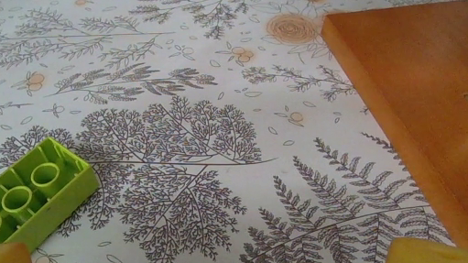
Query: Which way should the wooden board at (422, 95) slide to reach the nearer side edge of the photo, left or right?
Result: right
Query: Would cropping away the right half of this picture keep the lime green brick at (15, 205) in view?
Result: yes
